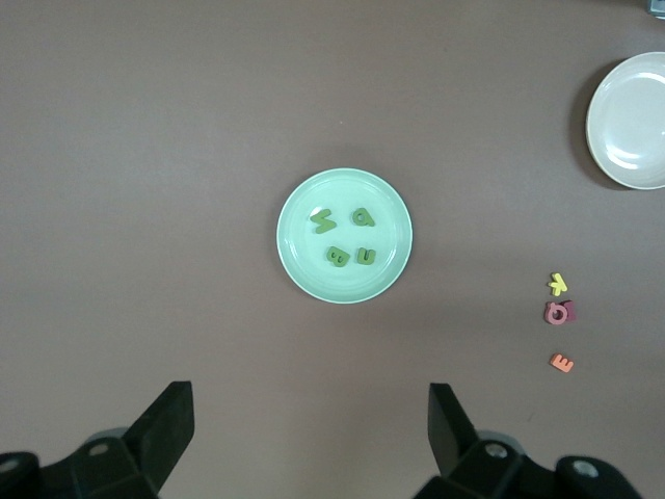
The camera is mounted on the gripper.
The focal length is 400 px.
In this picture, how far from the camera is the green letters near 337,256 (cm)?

61.0 cm

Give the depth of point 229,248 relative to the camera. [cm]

61.3 cm

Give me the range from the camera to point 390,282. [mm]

604 mm

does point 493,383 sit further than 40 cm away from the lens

yep

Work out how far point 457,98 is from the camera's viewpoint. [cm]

60.3 cm

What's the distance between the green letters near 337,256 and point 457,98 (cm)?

29.9 cm

